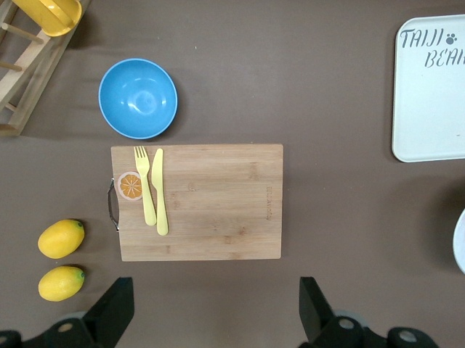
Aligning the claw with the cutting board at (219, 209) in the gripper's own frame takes 0.9 inches to the left and 1.5 inches down.
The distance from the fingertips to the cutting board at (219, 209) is 15.6 inches.
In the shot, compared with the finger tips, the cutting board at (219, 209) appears higher.
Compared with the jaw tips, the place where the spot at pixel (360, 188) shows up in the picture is higher.
